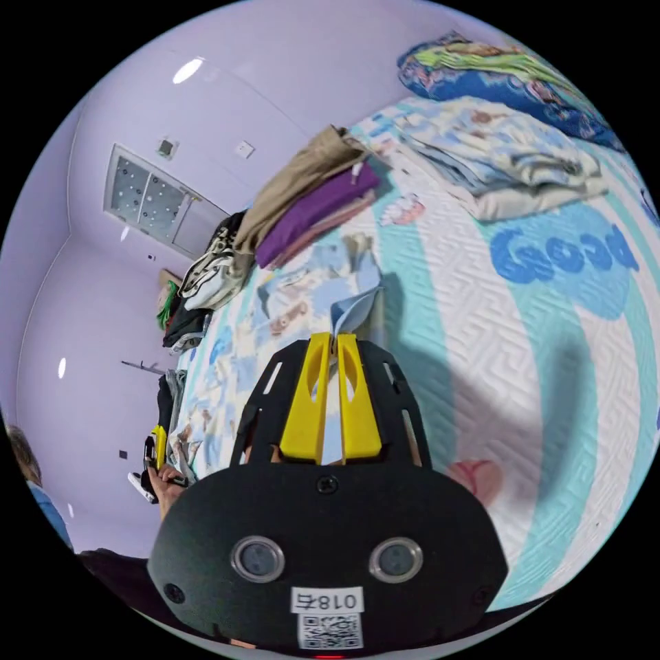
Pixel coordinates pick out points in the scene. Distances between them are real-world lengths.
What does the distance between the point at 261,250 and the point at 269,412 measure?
423mm

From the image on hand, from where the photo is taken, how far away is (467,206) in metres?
0.169

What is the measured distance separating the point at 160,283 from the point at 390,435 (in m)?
3.029

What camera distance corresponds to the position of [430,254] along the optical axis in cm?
20.5

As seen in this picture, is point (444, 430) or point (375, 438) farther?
point (444, 430)

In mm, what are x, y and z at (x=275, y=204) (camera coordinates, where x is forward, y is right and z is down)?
(338, -117, -272)

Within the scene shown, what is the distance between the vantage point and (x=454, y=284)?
175mm

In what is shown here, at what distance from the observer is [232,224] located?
0.479 meters

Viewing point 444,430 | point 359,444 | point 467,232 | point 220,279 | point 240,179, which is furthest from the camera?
point 240,179

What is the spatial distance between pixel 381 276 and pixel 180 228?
210.1 centimetres

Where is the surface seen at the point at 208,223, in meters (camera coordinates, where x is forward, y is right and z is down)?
(1.350, -1.101, -1.009)

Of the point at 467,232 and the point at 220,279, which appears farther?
the point at 220,279

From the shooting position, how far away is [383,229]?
0.877 feet

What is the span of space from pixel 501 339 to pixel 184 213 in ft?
6.883

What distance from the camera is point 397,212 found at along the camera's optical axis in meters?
0.259

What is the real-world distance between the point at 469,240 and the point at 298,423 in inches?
9.90

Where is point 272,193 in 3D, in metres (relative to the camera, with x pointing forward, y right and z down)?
(0.342, -0.128, -0.308)

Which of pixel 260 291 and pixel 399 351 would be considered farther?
pixel 260 291

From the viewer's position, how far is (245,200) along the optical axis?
1.189 m

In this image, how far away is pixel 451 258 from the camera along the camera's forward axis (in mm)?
186

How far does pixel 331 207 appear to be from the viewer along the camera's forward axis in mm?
307

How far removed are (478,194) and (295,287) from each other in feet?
1.077

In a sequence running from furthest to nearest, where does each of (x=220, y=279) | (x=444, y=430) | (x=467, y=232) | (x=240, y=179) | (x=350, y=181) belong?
1. (x=240, y=179)
2. (x=220, y=279)
3. (x=350, y=181)
4. (x=467, y=232)
5. (x=444, y=430)
